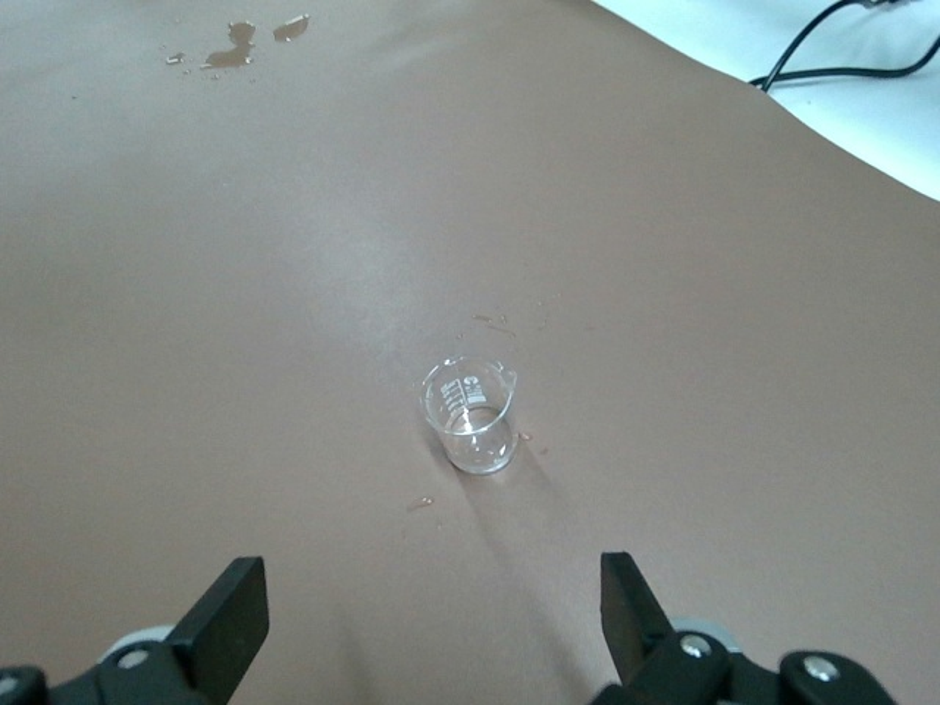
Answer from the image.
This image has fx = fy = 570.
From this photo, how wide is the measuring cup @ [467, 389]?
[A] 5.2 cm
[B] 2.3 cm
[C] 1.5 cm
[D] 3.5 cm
A
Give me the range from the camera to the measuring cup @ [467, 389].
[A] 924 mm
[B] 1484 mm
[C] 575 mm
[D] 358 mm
D
